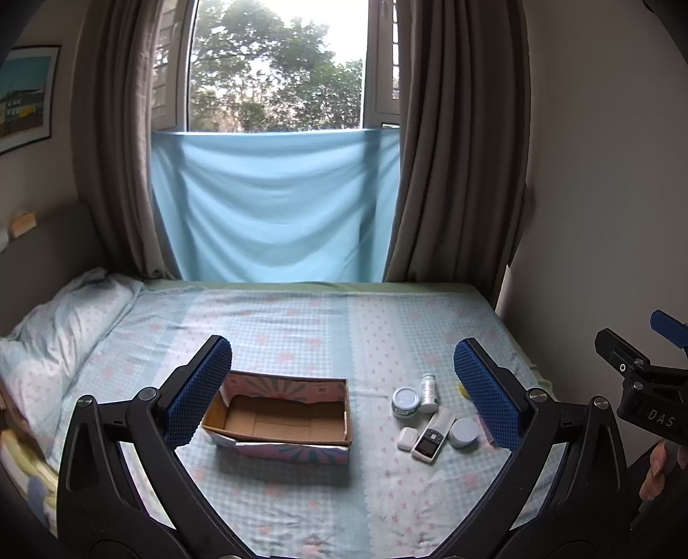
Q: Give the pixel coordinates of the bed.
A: (301, 318)
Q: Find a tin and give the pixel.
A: (405, 401)
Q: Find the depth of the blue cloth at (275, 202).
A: 45.2 inches
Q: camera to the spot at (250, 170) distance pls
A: 42.5 inches
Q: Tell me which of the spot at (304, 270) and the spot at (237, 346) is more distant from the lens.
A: the spot at (304, 270)
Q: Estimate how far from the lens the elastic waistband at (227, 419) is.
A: No elastic waistband in view, so I can't say.
